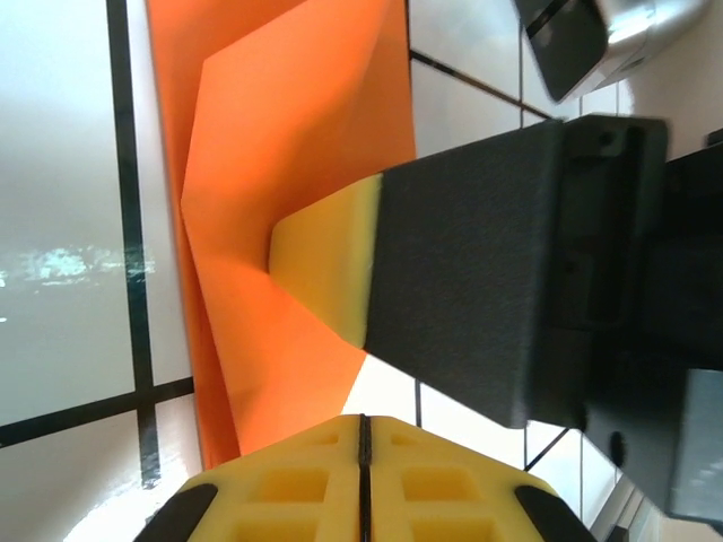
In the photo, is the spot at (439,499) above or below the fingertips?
Below.

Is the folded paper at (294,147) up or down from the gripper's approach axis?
Up.

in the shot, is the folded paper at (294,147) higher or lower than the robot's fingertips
Higher.

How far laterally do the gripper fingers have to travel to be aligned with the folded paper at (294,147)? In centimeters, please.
Left by 1.9 centimeters.

